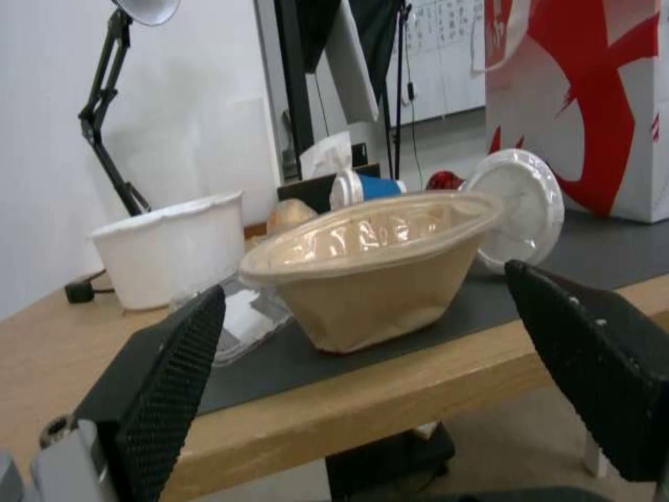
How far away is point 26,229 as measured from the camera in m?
0.754

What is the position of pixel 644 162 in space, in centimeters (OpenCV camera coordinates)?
(31.8, -7.7, 34.6)

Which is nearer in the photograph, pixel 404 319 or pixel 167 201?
pixel 404 319

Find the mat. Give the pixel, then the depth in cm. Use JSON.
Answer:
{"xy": [293, 355], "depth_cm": 26.8}

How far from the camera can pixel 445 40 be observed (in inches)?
99.48

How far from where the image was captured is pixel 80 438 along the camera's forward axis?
6.2 cm

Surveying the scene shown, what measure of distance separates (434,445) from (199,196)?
92.5 cm

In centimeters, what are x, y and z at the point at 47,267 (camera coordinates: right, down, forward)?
(-66.8, 1.0, 77.3)

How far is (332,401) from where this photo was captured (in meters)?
0.210

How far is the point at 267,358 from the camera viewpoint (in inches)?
10.65

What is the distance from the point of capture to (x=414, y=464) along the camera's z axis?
108.2 cm

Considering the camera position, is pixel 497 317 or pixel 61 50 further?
pixel 61 50

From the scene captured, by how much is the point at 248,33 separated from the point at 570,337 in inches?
32.22

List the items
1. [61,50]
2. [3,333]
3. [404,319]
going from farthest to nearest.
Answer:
[61,50] > [3,333] > [404,319]

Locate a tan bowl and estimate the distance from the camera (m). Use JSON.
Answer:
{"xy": [369, 279], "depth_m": 0.213}

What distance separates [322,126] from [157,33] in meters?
2.021

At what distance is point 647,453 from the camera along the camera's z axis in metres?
0.065

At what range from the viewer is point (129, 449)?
6.7 cm

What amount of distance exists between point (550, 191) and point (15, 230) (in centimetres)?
101.6
